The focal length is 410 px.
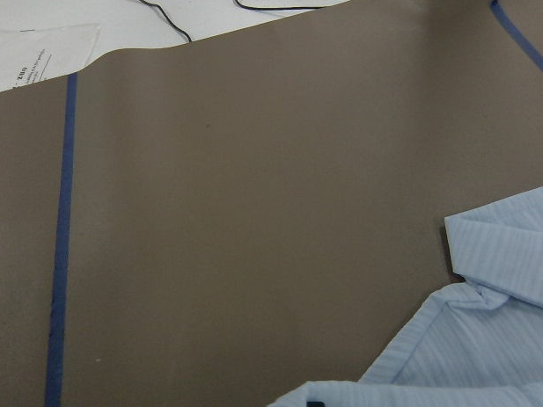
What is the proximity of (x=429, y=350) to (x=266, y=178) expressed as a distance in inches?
6.21

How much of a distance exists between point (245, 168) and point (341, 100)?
10.0 centimetres

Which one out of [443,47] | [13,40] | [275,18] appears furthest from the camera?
[13,40]

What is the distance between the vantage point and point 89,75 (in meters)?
0.397

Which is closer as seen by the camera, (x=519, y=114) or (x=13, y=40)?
(x=519, y=114)

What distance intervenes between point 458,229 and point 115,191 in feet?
0.815

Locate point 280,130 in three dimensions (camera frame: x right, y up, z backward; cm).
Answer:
(0.7, 5.9, -32.9)

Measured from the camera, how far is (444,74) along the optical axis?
33.8 centimetres

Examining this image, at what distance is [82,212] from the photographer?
31.2cm

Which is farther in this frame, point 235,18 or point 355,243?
point 235,18

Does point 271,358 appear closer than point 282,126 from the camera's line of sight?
Yes

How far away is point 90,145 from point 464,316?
1.015 ft

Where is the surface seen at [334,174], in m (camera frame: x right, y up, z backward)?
(0.046, 0.021, -0.300)

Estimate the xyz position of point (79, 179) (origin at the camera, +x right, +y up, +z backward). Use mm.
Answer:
(-153, 19, -329)

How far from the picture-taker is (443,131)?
308 millimetres

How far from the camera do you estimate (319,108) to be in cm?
33.7

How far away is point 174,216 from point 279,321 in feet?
0.360

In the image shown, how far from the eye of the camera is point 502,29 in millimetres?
358

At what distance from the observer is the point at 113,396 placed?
237 mm

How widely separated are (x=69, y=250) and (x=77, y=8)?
0.535 meters

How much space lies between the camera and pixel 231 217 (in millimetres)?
292

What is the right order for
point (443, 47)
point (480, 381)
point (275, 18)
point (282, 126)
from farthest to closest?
point (275, 18) > point (443, 47) > point (282, 126) > point (480, 381)

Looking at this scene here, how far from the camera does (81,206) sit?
0.315m
